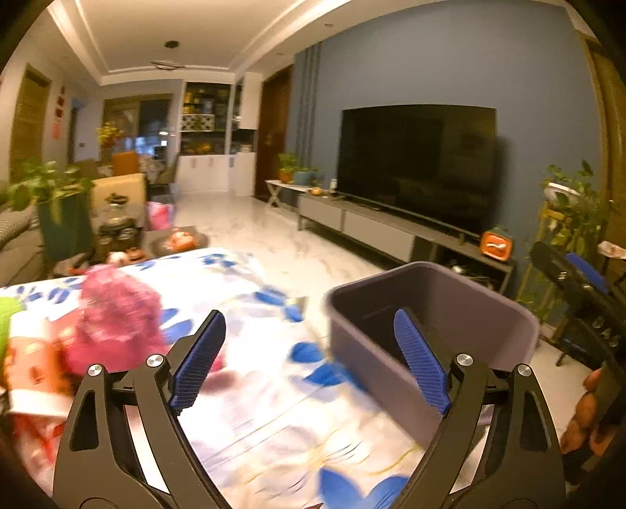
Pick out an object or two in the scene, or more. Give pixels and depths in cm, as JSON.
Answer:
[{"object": "crumpled pink wrapper", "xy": [117, 317], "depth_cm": 11.7}, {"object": "grey plastic bin", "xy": [462, 308], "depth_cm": 30.4}]

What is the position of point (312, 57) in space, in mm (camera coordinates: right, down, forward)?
(20, -2511, 2381)

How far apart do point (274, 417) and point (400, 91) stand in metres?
2.171

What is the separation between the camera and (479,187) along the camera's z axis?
3.742ft

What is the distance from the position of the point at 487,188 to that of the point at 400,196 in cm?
68.5

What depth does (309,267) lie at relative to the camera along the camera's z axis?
1.676m

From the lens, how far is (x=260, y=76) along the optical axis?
11.539 feet

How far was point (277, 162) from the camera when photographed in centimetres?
350.9

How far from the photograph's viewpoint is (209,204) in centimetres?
337.5

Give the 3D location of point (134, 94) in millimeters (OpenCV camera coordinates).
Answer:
(-3361, -2946, 2857)

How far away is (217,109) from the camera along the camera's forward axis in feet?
12.833

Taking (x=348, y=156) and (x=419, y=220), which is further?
(x=348, y=156)

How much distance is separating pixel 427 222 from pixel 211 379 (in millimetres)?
1732

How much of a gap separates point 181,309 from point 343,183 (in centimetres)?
206.8

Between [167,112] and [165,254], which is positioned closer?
[165,254]

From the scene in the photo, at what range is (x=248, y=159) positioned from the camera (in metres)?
4.126

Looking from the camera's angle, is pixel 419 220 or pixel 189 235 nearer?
pixel 189 235

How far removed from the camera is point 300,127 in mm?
2832
